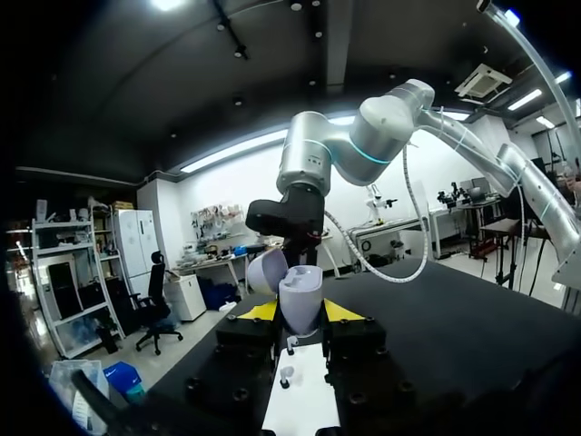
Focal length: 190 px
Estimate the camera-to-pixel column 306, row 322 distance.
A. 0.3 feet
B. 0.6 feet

A.

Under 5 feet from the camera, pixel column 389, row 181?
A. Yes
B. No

B.

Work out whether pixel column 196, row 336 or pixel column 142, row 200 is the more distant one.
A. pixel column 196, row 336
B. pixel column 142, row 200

B.

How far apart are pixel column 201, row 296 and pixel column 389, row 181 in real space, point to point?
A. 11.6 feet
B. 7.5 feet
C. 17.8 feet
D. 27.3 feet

A.

